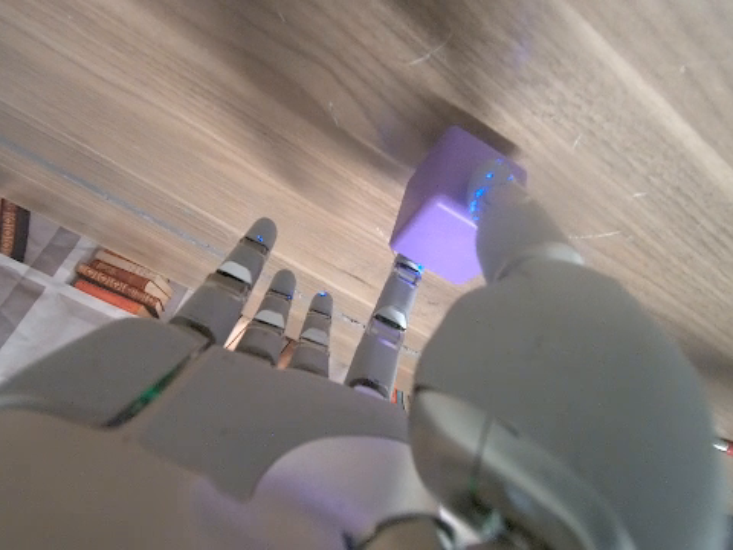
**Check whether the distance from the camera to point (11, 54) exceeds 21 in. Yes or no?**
No

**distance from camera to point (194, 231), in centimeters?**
36.4 cm

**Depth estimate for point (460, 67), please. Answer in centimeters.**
13.6 cm

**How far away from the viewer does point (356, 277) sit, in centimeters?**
32.5 cm

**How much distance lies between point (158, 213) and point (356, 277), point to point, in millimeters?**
224 mm

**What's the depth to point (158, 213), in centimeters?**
35.7 cm

